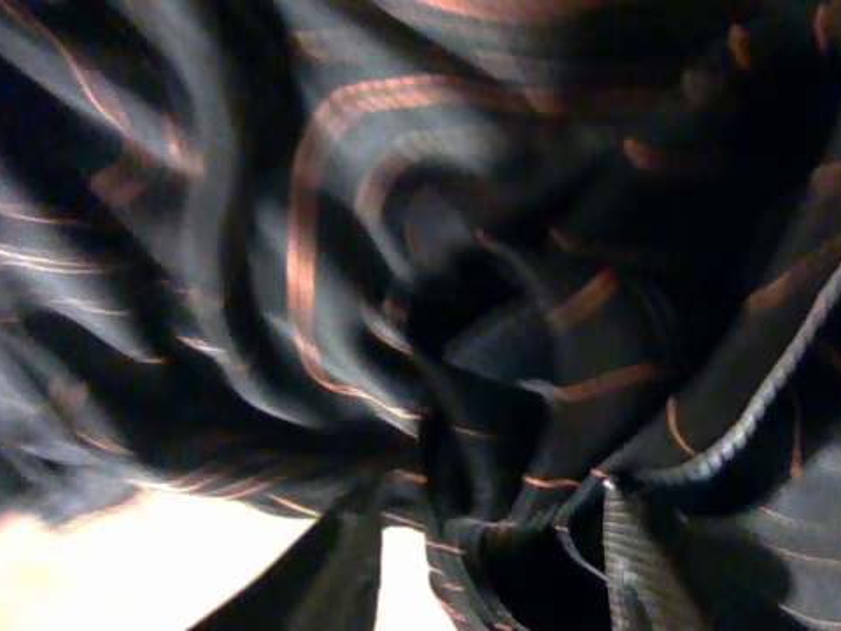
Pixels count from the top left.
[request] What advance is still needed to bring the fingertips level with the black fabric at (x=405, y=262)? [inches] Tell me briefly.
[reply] Around 1.1in to go.
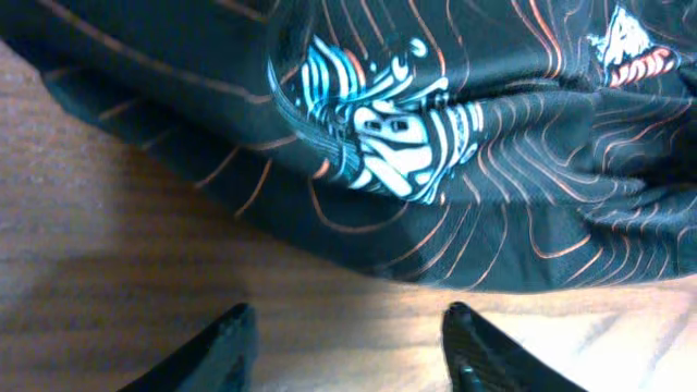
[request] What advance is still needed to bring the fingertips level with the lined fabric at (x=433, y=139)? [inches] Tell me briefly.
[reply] Around 1.1in to go.
